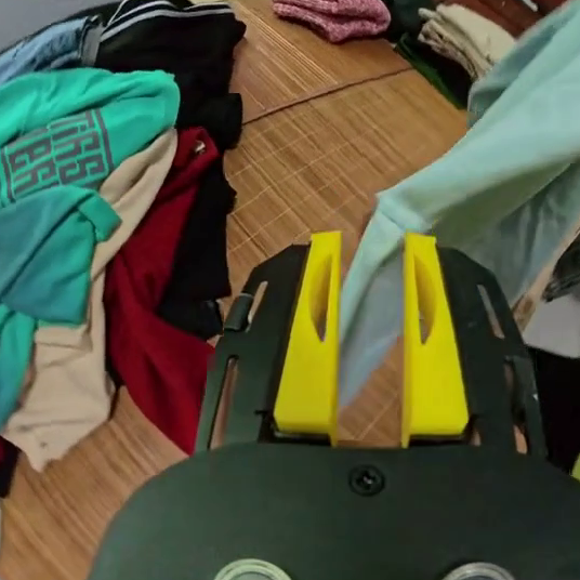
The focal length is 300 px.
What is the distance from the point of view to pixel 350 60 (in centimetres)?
74.2

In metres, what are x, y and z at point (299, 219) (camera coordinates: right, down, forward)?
(0.014, -0.128, 0.549)

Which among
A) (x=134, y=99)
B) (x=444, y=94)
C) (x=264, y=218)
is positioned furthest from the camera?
(x=444, y=94)

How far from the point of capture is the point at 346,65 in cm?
72.7

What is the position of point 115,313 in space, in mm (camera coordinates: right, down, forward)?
(-240, 38, 392)

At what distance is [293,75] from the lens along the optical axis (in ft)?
2.227

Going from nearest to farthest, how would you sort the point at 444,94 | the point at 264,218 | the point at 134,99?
the point at 134,99 < the point at 264,218 < the point at 444,94

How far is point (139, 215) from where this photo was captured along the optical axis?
392mm

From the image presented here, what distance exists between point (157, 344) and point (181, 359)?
0.118ft

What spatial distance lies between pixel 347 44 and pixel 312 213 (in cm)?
69.9

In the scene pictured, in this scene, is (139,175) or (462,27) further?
(462,27)

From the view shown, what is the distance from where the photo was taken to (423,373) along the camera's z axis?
7.0 cm

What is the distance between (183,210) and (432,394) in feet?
1.476

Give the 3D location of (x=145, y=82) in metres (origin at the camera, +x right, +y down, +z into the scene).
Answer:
(-0.228, -0.281, 0.359)

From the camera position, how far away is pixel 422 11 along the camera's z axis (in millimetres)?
641

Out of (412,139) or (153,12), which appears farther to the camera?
(412,139)

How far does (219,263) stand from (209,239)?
41 mm

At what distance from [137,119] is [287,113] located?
390 mm

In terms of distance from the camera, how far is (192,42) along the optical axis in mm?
474

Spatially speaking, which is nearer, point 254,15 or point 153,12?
point 153,12

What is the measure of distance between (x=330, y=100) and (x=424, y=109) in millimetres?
296

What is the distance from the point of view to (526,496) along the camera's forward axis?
39mm

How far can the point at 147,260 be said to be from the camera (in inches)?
15.68
